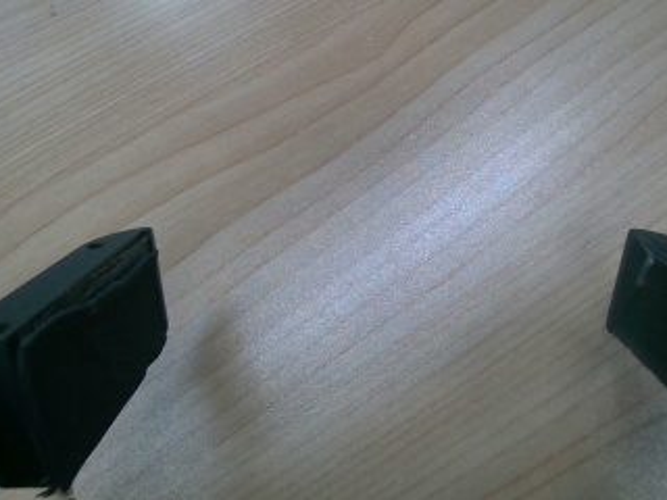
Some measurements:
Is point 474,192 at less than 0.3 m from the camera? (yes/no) Yes
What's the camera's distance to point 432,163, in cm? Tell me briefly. Measured from the camera, point 432,163 is 12.2 cm away.
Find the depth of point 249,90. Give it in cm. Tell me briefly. Point 249,90 sits 13.8 cm from the camera.
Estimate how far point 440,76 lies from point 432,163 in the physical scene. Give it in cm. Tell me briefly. Point 440,76 lies at a distance from point 432,163 of about 3.0 cm.
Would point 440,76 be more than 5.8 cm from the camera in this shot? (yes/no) Yes
